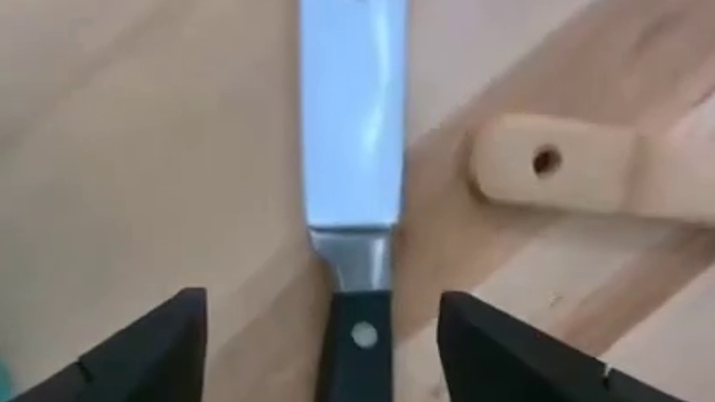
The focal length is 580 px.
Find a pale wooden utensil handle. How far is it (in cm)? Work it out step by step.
Position in the image: (551, 161)
Edges: (652, 216), (662, 136)
Size in the image = √((662 − 652)² + (216 − 136)²) = 81 px
True size ≈ 2.2 cm
Depth = focal length × true size ÷ size in the image = 580 × 2.2 ÷ 81 = 15.8 cm
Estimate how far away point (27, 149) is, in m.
0.142
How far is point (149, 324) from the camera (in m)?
0.090
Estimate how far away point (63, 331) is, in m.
0.152
